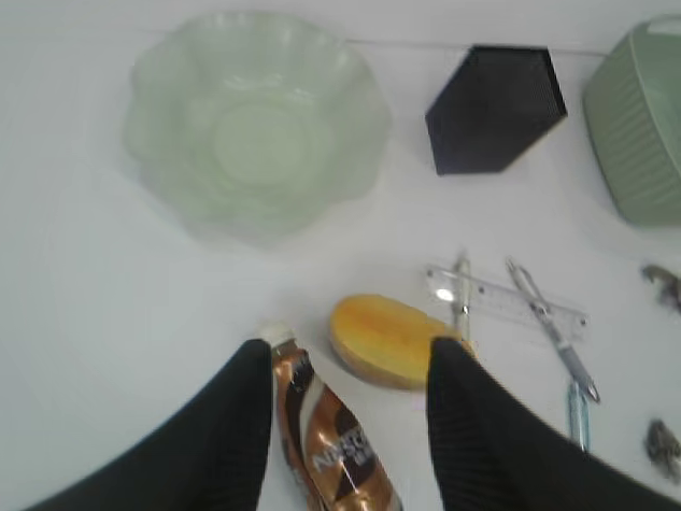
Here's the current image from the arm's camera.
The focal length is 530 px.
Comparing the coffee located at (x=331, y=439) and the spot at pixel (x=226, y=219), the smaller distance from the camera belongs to the coffee located at (x=331, y=439).
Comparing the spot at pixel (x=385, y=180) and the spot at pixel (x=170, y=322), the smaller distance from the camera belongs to the spot at pixel (x=170, y=322).
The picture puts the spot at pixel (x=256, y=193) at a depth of 460mm.
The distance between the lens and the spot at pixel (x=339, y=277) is 452mm.
